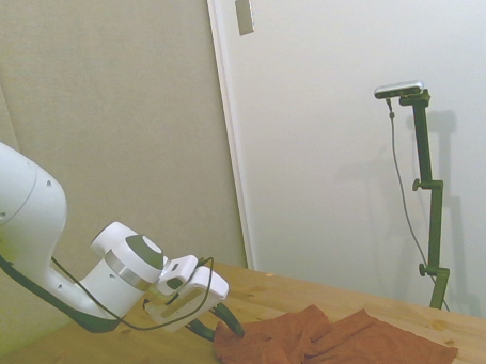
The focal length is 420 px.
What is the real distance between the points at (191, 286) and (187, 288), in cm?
0.9
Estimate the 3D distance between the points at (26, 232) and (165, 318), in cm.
41.7
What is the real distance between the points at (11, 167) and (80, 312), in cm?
27.8
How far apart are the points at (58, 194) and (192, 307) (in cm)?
38.3
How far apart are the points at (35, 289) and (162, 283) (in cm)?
23.7
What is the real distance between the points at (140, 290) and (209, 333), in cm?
24.4
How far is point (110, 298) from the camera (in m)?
0.70
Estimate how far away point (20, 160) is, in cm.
52.6
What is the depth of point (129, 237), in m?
0.73
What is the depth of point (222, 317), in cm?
85.9
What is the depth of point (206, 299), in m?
0.83
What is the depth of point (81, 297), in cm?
68.7
